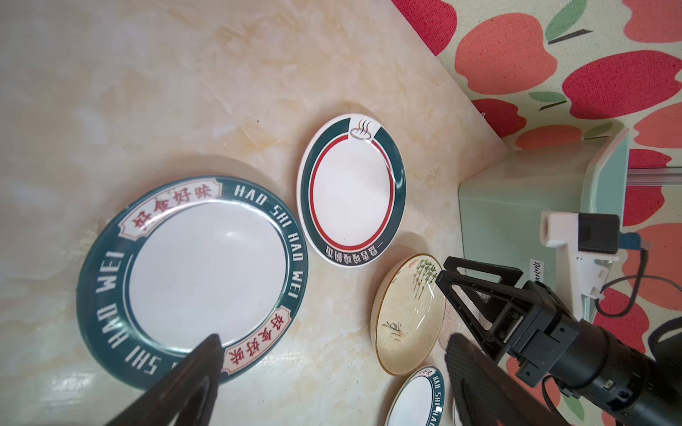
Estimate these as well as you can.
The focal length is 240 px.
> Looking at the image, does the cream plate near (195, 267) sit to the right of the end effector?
No.
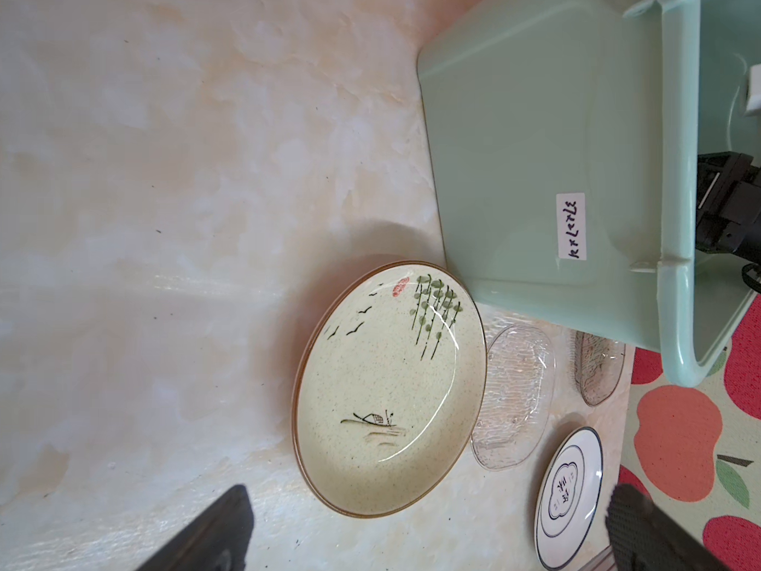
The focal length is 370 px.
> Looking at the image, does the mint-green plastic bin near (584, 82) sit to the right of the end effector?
Yes.
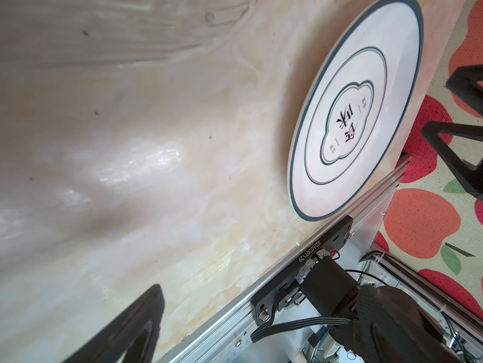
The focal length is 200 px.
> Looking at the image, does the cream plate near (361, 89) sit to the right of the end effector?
Yes.
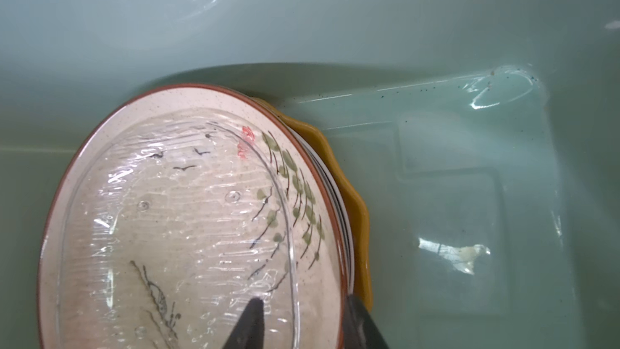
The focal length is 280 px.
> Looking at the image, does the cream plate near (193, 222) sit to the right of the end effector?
No.
